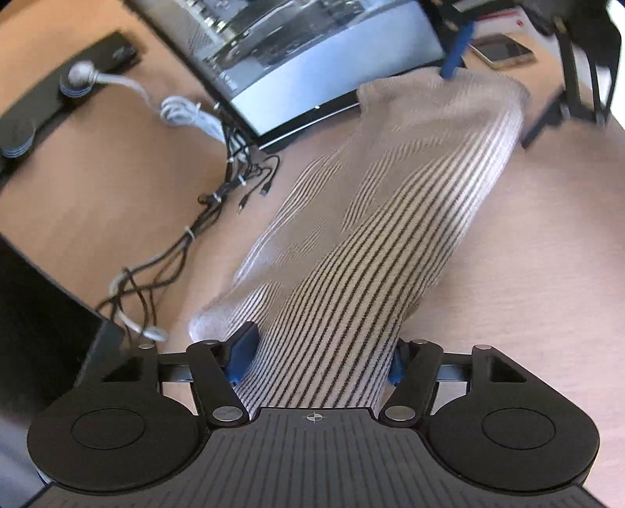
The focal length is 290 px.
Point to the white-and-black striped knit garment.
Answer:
[375, 242]

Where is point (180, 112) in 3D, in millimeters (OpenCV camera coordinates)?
(-220, -235, 397)

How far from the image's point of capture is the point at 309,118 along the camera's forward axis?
399 mm

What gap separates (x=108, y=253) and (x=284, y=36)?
0.377m

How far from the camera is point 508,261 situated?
0.407ft

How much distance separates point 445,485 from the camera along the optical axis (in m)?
0.037

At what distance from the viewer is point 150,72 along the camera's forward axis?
37.1 cm

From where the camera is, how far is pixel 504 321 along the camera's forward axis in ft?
0.355

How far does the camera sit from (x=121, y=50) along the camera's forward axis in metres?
0.308

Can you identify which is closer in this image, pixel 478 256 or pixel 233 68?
pixel 478 256

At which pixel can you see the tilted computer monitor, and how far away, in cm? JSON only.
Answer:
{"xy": [313, 67], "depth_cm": 33.5}

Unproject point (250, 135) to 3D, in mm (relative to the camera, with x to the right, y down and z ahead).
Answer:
(-111, -204, 453)

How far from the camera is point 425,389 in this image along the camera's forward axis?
68 millimetres

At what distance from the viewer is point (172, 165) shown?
0.408 metres

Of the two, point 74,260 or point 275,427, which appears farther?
point 74,260

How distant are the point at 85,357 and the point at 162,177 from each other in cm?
32.7

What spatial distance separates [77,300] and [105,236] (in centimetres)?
22.3

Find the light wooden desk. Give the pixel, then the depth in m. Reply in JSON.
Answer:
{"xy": [527, 274], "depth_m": 0.114}

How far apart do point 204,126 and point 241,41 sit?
0.546 ft

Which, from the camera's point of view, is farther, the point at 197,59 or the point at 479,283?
the point at 197,59
